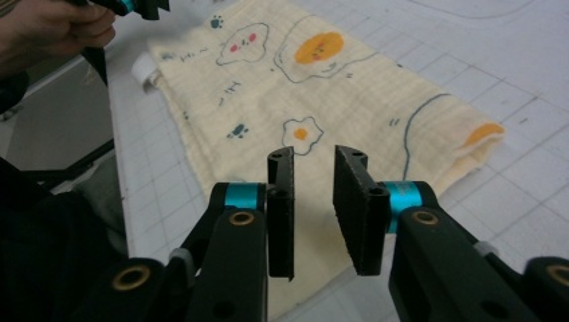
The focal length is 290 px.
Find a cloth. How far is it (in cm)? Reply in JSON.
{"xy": [271, 83], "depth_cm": 23.0}
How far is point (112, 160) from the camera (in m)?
0.37
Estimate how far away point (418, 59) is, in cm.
19.0
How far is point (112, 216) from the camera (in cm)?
32.6
